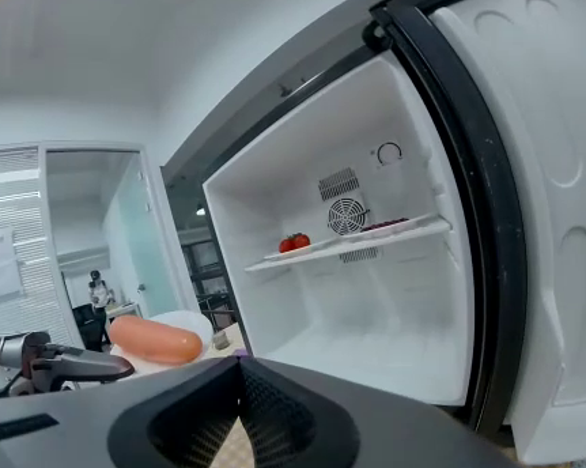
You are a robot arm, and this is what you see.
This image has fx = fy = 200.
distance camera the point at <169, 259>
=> 1.475 metres
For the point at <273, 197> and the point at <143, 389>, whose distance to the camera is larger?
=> the point at <273, 197>
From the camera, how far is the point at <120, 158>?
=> 1.514 metres
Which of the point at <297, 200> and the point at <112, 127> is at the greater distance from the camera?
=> the point at <112, 127>
